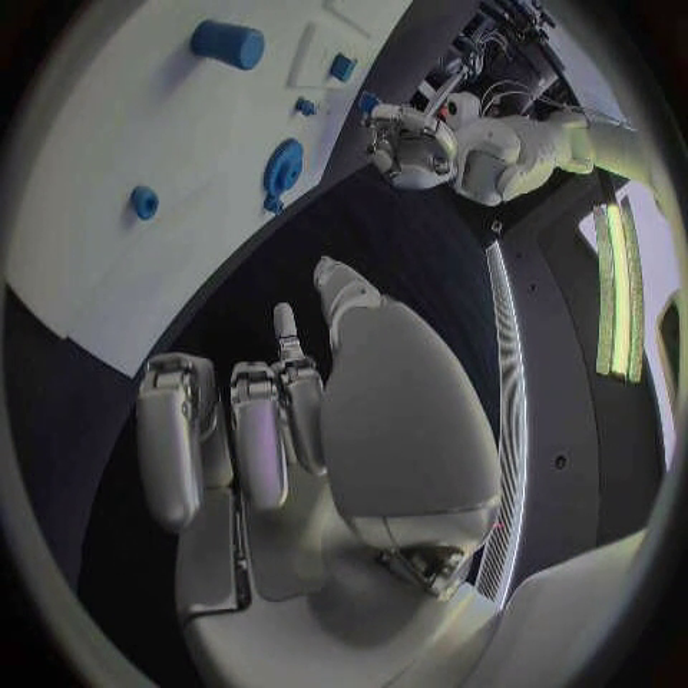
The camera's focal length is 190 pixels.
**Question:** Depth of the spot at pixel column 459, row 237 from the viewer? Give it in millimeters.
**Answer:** About 1532 mm from the camera.

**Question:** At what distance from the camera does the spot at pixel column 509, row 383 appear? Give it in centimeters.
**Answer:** It's 109.8 cm away.

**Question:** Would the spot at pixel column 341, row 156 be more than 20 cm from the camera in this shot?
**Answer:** Yep

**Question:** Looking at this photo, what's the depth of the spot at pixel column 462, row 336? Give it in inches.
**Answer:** It's 41.9 in away.

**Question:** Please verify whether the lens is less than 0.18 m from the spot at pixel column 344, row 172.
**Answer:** Nope

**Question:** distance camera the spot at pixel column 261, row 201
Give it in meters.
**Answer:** The spot at pixel column 261, row 201 sits about 0.207 m away.

